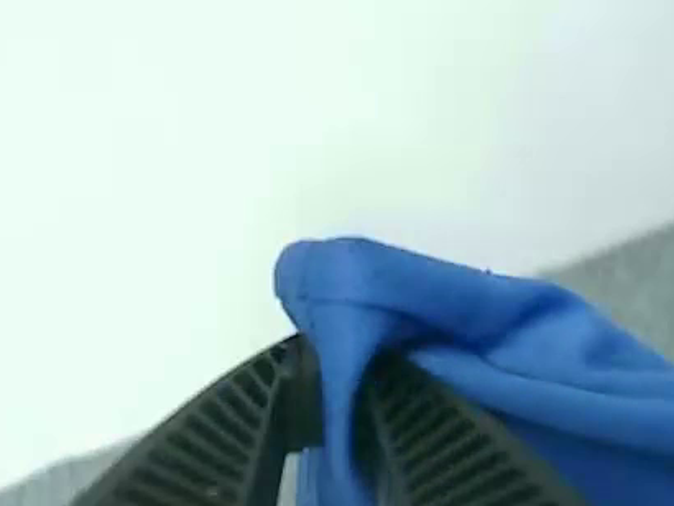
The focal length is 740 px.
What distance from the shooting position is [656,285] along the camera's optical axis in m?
0.636

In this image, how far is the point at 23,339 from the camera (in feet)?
1.769

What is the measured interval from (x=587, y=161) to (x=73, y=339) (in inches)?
17.21

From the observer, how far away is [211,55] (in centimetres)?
48.3

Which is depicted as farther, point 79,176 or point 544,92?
point 544,92

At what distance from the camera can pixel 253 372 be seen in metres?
0.120

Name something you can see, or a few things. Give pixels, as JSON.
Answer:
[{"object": "blue shirt", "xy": [507, 340]}]

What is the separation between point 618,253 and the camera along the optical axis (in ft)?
2.216

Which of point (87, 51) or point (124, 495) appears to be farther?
point (87, 51)

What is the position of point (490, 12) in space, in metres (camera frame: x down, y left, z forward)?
(-0.175, -0.112, 0.530)

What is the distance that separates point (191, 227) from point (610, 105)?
1.166 feet

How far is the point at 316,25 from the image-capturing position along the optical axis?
0.495 meters

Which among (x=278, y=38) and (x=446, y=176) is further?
(x=446, y=176)

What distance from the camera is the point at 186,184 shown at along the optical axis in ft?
1.708

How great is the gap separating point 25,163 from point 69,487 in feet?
0.813

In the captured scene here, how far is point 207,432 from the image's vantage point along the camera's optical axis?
10.5 centimetres

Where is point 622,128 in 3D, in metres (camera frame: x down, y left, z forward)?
(-0.106, -0.244, 0.622)

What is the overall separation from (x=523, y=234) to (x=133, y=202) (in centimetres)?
33.0
